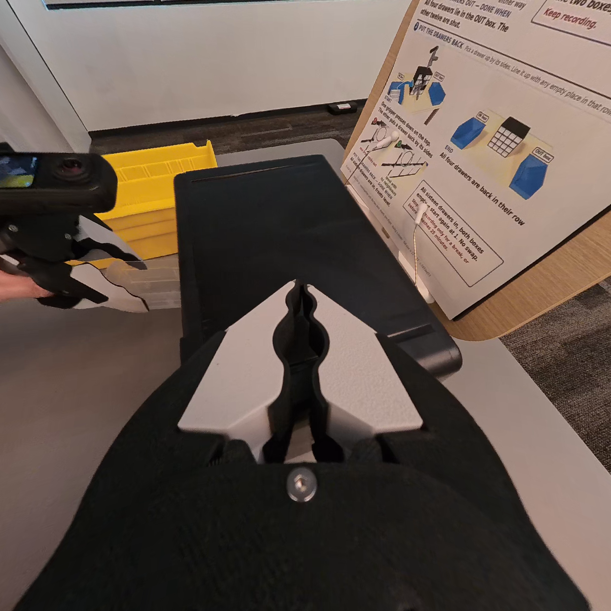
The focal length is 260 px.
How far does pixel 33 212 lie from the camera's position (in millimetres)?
189

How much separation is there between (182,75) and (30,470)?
2898mm

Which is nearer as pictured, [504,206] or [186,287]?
[186,287]

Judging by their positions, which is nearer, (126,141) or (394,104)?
(394,104)

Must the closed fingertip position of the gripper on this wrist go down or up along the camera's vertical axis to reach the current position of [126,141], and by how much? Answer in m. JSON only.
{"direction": "up", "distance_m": 1.434}

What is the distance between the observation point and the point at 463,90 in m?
0.235

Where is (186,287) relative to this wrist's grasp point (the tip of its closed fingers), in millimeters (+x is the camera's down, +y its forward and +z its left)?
(1, 25, 81)

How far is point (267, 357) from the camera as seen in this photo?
0.085 metres

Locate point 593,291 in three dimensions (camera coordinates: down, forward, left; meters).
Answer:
(-0.075, 1.352, -1.517)

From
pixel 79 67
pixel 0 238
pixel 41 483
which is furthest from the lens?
pixel 79 67

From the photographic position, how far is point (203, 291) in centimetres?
17.6

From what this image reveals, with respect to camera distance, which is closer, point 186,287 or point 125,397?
point 186,287

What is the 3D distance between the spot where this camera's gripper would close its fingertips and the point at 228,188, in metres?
0.152

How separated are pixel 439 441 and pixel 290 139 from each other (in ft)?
8.976

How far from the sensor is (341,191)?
0.244 meters

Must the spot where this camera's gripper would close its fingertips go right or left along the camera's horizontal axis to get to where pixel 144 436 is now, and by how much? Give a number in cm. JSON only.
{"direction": "left", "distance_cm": 3.8}

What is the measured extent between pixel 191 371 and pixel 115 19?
2.991m

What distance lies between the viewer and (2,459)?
0.302 metres

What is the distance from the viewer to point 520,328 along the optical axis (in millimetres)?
1228

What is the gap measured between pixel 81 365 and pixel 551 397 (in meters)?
1.522

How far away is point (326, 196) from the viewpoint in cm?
24.0

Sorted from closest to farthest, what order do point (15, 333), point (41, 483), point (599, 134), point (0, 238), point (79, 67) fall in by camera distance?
point (599, 134), point (0, 238), point (41, 483), point (15, 333), point (79, 67)

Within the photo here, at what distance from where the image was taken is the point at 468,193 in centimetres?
23.6

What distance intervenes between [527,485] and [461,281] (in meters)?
0.258

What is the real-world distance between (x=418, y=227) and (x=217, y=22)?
2825mm

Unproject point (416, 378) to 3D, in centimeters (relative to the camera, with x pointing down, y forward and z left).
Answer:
(2.2, 7.7, -3.3)

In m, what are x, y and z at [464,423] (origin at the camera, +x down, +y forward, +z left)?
(0.030, 0.065, -0.040)
